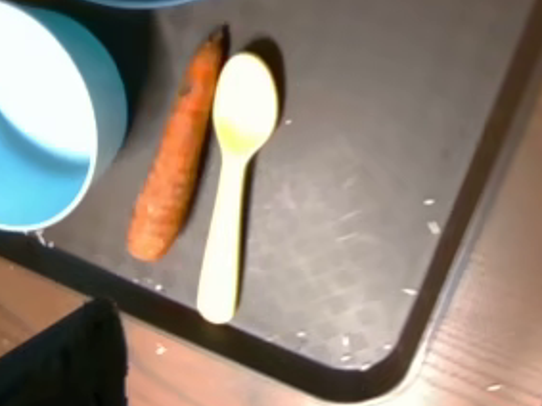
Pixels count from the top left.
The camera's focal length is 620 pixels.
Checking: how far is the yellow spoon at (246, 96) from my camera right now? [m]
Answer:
0.310
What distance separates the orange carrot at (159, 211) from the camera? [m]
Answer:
0.324
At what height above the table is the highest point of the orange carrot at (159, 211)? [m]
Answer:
0.028
